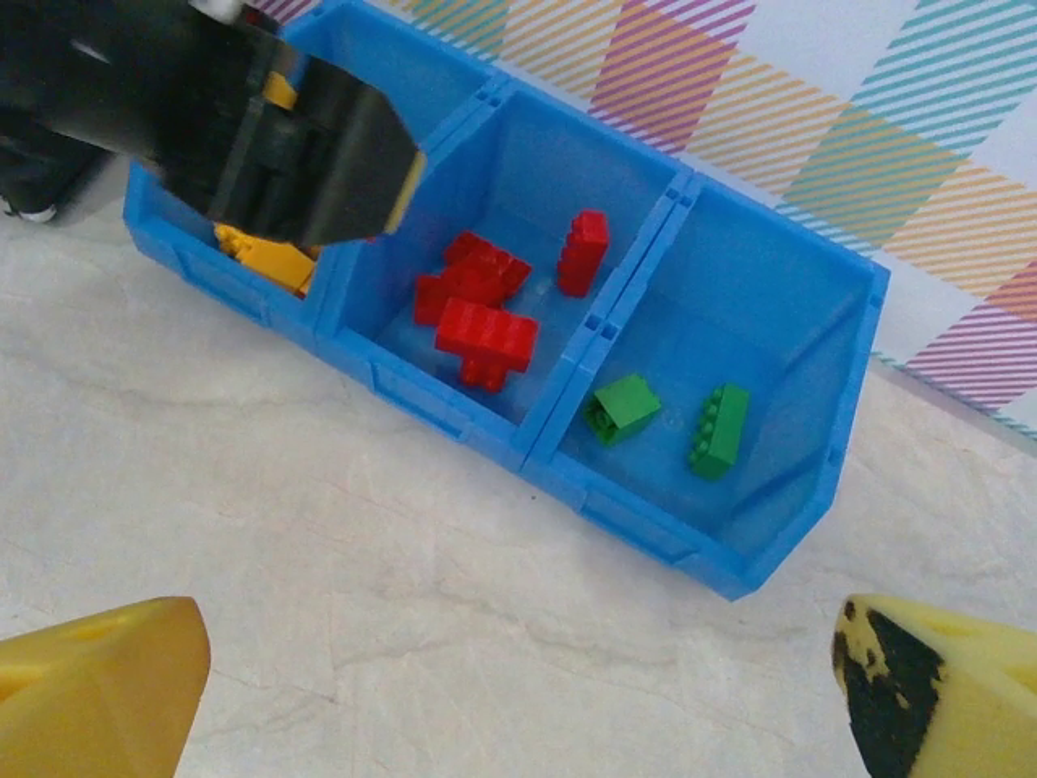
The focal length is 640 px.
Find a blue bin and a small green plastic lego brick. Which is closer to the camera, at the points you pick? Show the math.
Blue bin: at (715, 292), depth ≈ 50.2 cm
Small green plastic lego brick: at (621, 409), depth ≈ 43.3 cm
Comparison: 43.3 < 50.2
Answer: small green plastic lego brick
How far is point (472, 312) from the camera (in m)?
0.423
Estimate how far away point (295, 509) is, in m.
0.391
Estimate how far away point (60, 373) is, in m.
0.407
